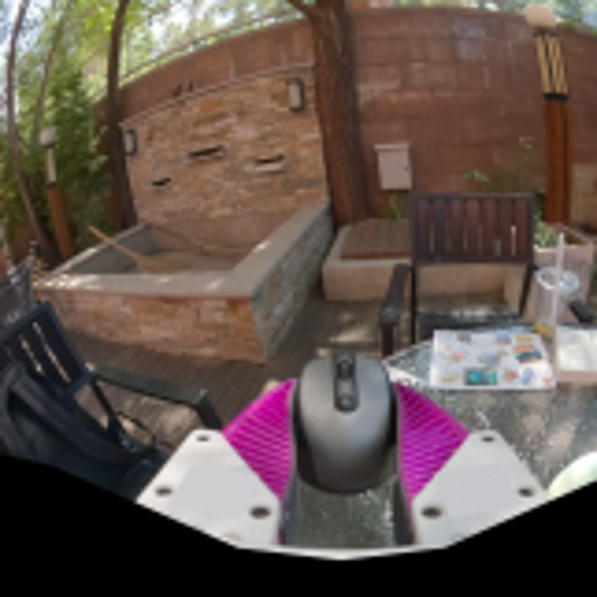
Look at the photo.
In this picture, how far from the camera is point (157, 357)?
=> 201.0 cm
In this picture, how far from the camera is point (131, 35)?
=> 294.1 cm
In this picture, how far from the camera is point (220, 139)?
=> 313.3 cm
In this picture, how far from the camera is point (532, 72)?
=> 200.6 cm
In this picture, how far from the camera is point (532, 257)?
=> 95.6 cm
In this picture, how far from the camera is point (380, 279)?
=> 210.6 cm
